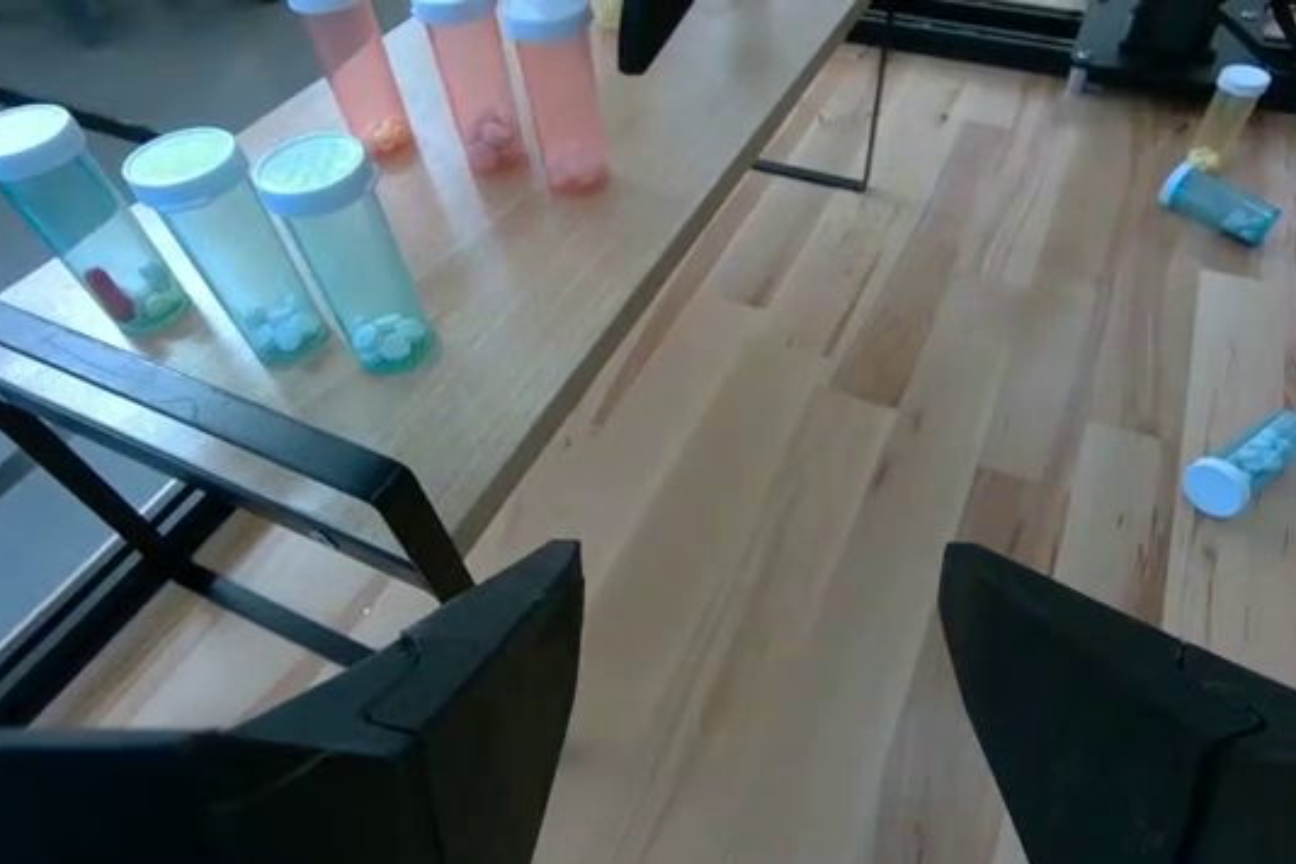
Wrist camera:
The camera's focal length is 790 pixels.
Q1. Which sideways nudge to the bottle at (25, 144) is the risky one with the white cap at (316, 173) nearby, right or left from the camera's view?
a) left b) right
A1. b) right

Q2. If you extend the line from the bottle at (25, 144) through the white cap at (316, 173) beyond the white cap at (316, 173), does it keep heading left or right horizontally?
a) left b) right
A2. b) right

